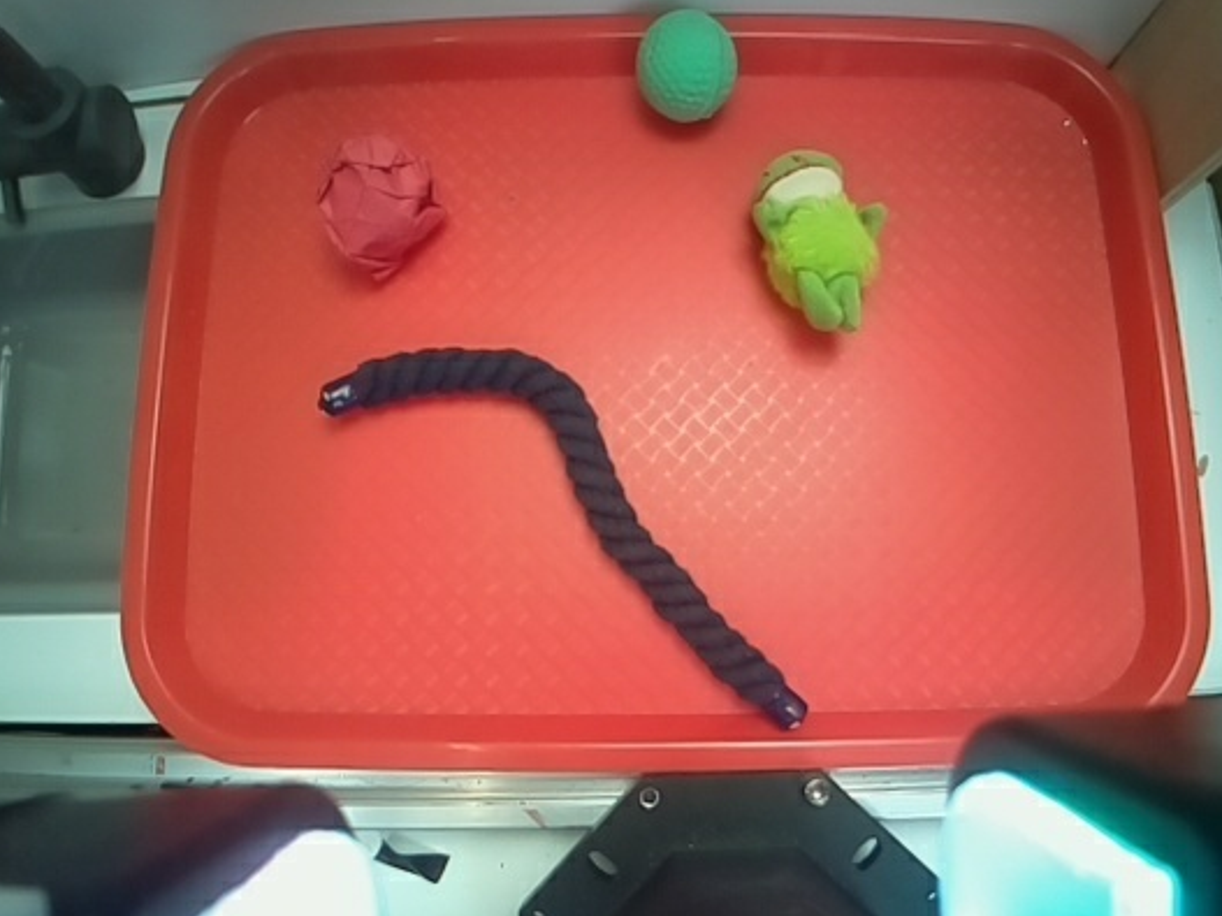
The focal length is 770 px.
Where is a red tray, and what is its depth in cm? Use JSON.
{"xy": [1007, 534], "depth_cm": 30.1}
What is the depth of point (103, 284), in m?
0.312
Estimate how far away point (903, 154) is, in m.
0.318
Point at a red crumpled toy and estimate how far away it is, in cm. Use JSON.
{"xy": [376, 207], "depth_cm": 27.7}
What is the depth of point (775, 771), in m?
0.277
